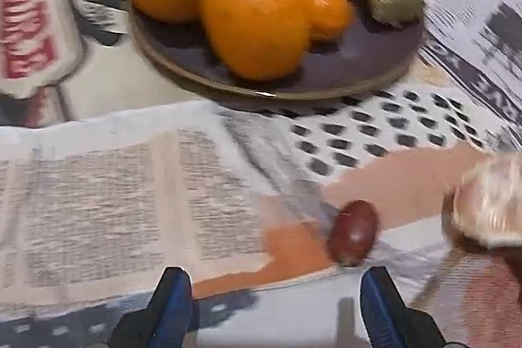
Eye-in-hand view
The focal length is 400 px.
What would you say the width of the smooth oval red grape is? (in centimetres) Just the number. 2.0
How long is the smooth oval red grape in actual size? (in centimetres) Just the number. 2.9
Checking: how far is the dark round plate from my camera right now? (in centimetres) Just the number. 21.7
